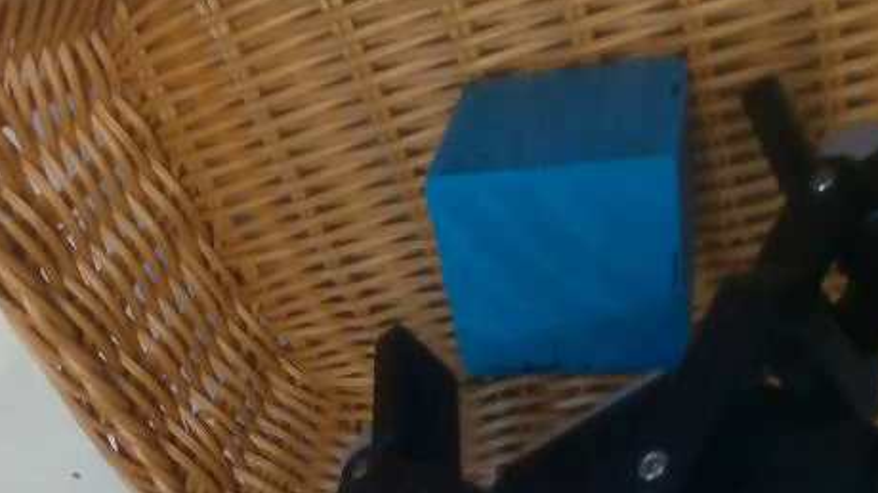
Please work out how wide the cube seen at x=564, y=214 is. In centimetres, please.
5.0 centimetres.
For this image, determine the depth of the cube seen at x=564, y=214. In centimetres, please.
22.7 centimetres.
